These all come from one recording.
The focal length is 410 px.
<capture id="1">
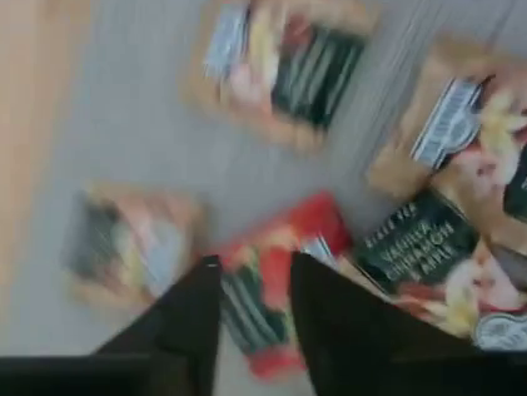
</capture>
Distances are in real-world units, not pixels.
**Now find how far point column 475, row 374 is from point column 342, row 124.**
5.7 inches

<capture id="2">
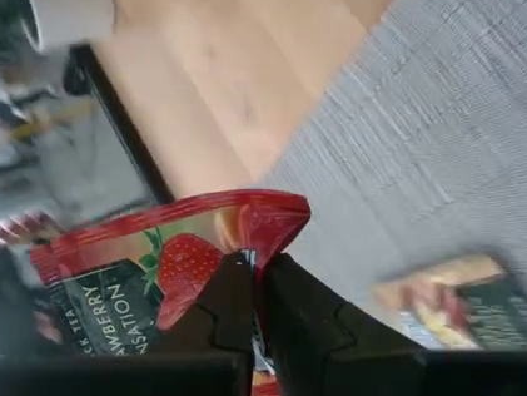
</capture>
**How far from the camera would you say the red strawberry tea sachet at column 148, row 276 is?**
4.3 inches

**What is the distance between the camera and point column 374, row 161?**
7.6 inches

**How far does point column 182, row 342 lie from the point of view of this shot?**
2.4 inches

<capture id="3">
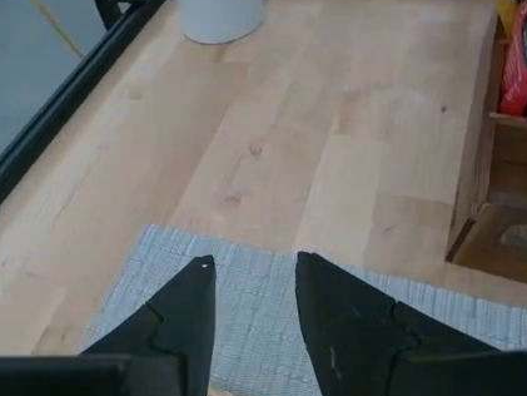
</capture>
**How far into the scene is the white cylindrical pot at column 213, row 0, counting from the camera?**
15.4 inches

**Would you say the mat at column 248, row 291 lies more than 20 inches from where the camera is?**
no

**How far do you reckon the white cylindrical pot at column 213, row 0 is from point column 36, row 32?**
91.8 inches

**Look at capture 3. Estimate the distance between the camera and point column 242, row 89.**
14.9 inches

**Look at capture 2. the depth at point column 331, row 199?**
9.0 inches

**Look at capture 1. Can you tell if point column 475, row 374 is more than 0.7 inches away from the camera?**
yes

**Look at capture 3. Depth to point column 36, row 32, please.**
86.3 inches

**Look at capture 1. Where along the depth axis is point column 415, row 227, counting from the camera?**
6.5 inches

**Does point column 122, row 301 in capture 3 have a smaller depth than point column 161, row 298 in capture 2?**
no

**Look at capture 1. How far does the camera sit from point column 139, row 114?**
8.0 inches

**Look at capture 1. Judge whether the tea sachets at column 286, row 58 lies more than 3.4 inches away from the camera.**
yes

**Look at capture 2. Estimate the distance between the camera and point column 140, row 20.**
13.1 inches

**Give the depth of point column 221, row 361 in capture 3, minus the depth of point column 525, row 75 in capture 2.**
4.0 inches

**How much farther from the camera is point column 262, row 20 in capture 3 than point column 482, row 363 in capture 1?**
15.7 inches

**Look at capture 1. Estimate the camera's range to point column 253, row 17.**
7.2 inches

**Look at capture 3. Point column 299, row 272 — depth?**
4.0 inches

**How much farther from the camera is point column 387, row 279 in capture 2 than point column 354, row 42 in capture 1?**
1.8 inches

